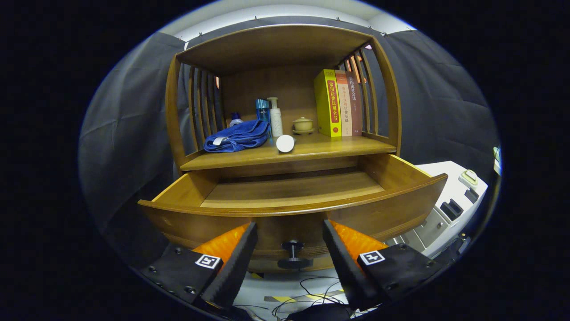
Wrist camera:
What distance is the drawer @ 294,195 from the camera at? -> 35.9 cm.
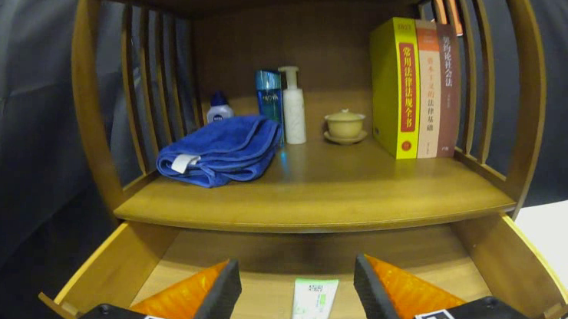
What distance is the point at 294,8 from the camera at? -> 46.3 cm.
